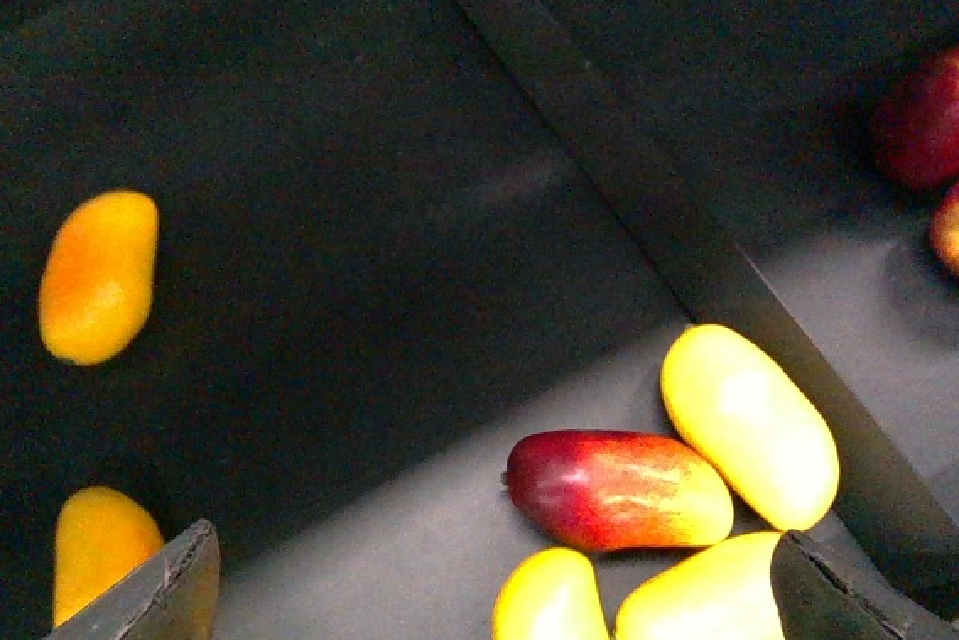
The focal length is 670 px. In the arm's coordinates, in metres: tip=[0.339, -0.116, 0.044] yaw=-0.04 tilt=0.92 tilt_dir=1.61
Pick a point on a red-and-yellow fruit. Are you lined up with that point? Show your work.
Red-and-yellow fruit: at (617, 490)
Going straight down, the gripper lands at: (500, 636)
Error right in the image ≈ 0.057 m
Error up in the image ≈ 0.066 m
Image right, in the arm's axes = (cos(yaw), sin(yaw)) = (cos(-0.04), sin(-0.04)) = (0.999, -0.040)
Image up, in the arm's axes = (-sin(yaw), cos(yaw)) = (0.040, 0.999)
Move = error right · image right + error up · image up = 0.057 · (0.999, -0.040) + 0.066 · (0.040, 0.999) = (0.060, 0.064) m
Target = tip + move = (0.339, -0.116) + (0.060, 0.064) = (0.399, -0.052) m
Length of the move = √(0.060² + 0.064²) = 0.088 m
Lined up (within 0.02 m)? 0.088 ≥ 0.02, so no
